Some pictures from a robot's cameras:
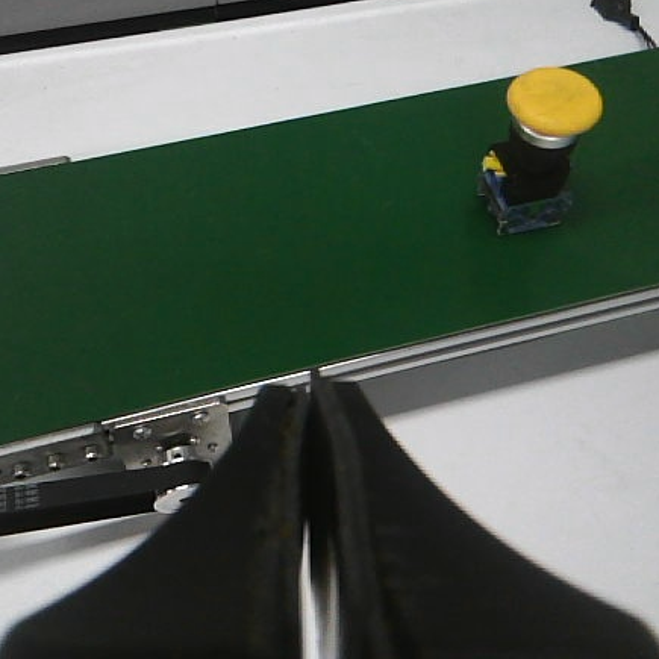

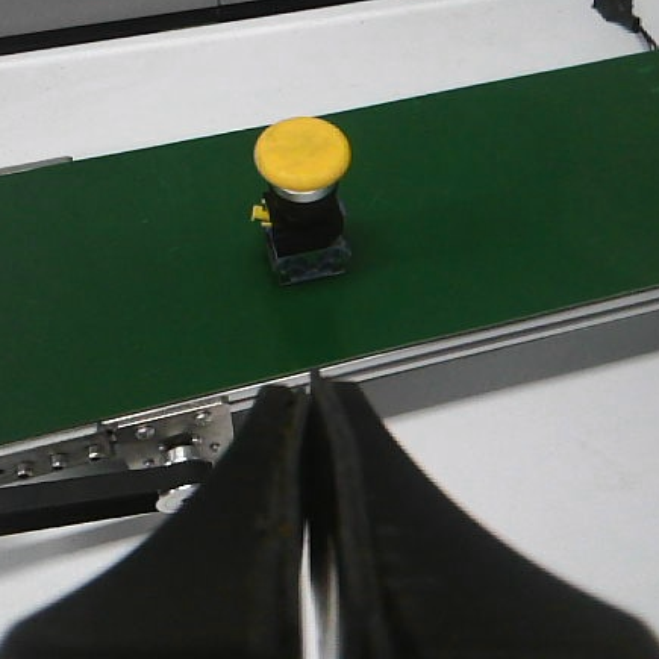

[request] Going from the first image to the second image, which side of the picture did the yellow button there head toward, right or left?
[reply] left
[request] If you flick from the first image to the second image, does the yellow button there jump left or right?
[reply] left
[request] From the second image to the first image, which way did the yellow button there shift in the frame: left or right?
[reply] right
